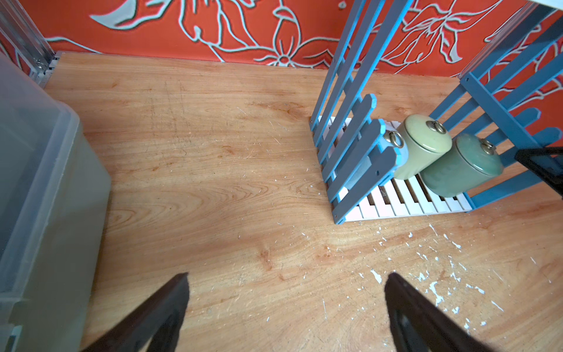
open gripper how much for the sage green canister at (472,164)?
7.5cm
